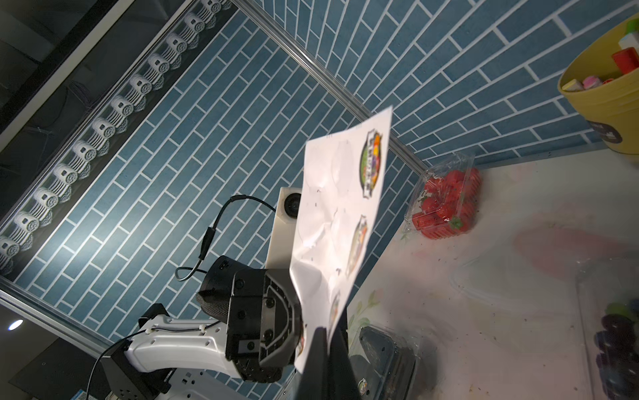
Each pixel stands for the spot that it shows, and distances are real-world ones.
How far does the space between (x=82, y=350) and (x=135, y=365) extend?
2.054 ft

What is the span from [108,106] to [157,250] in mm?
399

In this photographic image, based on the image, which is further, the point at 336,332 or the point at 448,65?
the point at 448,65

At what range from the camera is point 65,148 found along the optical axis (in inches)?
23.97

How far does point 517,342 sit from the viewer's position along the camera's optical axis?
308 mm

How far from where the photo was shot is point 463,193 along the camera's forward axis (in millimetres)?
500

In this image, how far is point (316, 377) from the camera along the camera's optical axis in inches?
2.67

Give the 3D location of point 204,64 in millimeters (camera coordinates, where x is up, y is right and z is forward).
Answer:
(401, -356, 677)

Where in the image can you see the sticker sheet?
[331, 214]

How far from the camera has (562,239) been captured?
336mm

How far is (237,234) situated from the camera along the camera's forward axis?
704mm

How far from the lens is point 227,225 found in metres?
0.698

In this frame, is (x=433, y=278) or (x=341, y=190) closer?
(x=341, y=190)

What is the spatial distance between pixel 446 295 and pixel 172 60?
0.912 metres

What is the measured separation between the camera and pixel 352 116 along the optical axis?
771 mm

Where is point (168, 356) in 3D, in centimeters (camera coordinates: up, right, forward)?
(-19.9, -22.0, 32.0)

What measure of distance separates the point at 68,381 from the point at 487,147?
1331 mm

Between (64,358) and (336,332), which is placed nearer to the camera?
(336,332)
